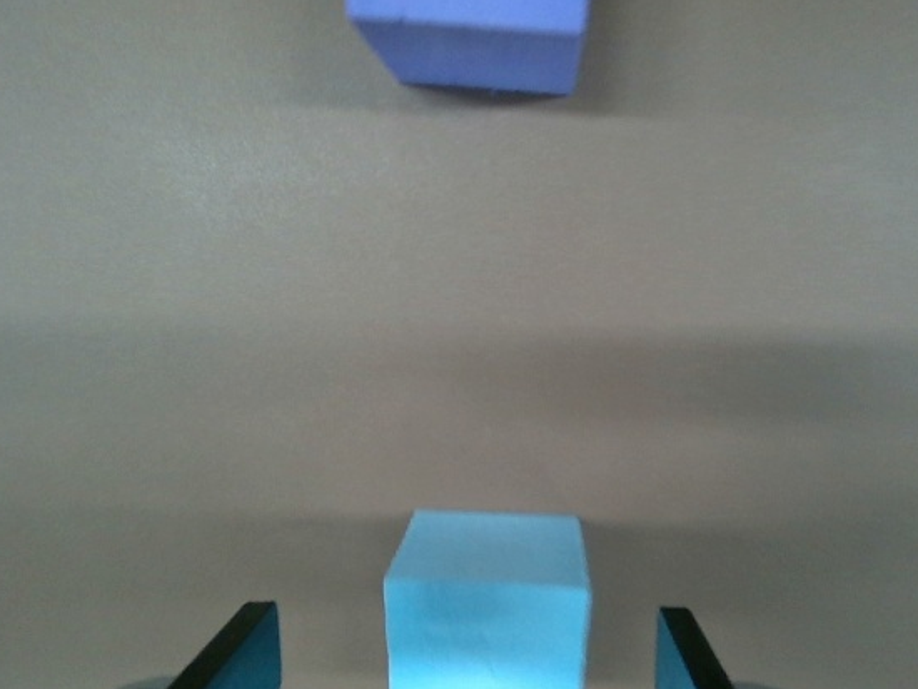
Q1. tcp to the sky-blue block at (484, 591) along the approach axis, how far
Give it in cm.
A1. Approx. 2.8 centimetres.

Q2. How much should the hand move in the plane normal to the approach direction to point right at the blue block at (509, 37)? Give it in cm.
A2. Right 0.9 centimetres; up 14.8 centimetres.

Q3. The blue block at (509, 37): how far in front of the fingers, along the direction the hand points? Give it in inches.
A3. Approx. 0.7 inches.

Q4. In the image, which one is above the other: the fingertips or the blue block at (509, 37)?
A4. The blue block at (509, 37).

